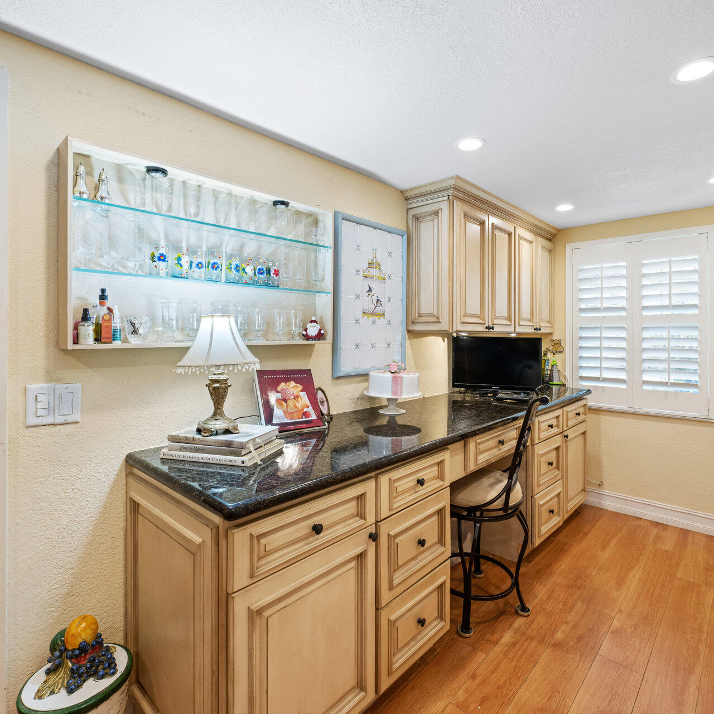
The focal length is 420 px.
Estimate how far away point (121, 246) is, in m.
1.369
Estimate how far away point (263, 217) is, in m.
1.748
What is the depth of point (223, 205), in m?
1.615
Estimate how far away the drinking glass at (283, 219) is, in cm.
169.3
